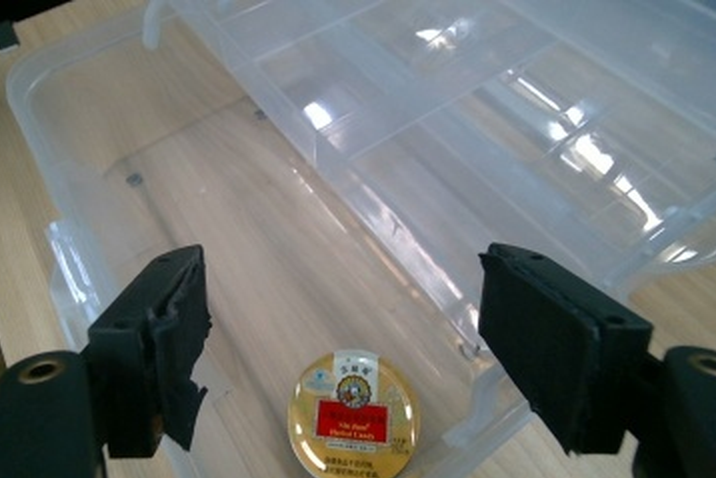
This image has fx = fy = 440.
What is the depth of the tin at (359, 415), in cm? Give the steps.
True span ≈ 6.8 cm
Edges: (289, 415), (419, 415)
Apparent span = 419 - 289 = 130 px
Depth = focal length × true span / apparent span = 440 × 6.8 / 130 = 23.0 cm
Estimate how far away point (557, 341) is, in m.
0.074
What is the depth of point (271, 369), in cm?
26.8
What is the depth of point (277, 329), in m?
0.280
